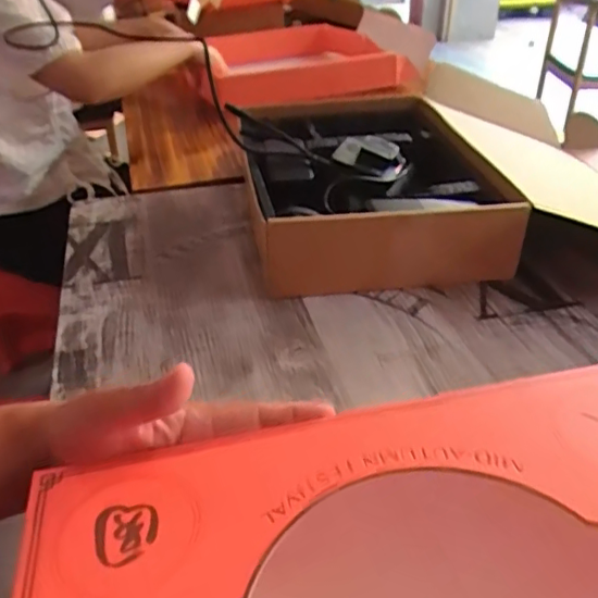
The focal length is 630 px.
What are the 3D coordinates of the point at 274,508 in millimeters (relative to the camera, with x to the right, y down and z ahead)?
(-12, 104, 312)

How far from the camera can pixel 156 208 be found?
84.4cm

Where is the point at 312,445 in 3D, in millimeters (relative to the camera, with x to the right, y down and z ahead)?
(7, 80, 345)

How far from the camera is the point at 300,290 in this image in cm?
61.8

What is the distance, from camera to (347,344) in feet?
1.850

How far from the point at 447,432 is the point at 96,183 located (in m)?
1.107

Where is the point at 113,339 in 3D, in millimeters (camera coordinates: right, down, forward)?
(-171, 38, 580)

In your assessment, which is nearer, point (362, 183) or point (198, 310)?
point (198, 310)

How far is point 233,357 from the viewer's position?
55.3 cm

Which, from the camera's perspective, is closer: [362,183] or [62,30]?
[362,183]

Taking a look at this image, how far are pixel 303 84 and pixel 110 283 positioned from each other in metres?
0.723

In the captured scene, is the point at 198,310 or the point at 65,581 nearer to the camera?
the point at 65,581

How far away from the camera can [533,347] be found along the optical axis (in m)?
0.562

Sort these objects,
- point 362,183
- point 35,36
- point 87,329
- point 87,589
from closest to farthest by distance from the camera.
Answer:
point 87,589 < point 87,329 < point 362,183 < point 35,36

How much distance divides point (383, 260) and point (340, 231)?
0.196ft

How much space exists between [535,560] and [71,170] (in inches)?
46.16

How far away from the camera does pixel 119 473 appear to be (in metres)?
0.340

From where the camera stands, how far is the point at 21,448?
356mm

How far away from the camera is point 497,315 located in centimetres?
59.8

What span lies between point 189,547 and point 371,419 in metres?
0.122

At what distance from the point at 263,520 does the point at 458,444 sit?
11.1 centimetres

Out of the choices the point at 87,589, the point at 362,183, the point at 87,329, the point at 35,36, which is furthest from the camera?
the point at 35,36

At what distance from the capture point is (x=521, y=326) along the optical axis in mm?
585
